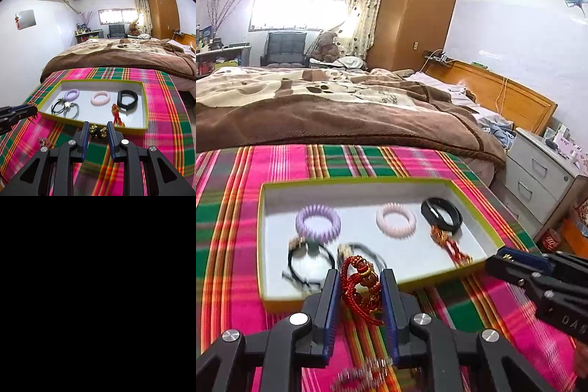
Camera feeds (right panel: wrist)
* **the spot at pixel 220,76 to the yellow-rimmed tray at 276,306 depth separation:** 74.4 cm
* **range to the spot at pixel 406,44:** 193.9 cm
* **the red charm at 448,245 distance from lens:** 27.5 cm
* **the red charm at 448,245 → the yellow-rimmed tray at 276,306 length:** 21.0 cm
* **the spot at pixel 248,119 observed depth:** 57.4 cm
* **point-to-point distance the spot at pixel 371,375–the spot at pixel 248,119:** 72.7 cm
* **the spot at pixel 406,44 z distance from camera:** 194.0 cm
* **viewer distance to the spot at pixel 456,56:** 191.1 cm
